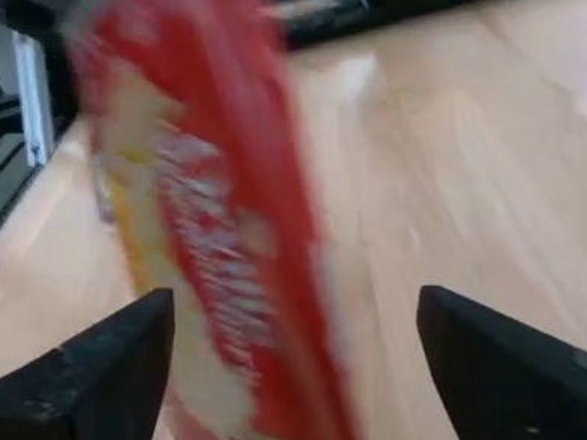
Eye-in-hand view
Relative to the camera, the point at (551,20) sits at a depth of 406 mm.
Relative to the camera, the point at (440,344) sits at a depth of 98 mm.
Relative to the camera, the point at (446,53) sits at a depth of 407 mm.
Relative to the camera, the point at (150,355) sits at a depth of 84 mm.
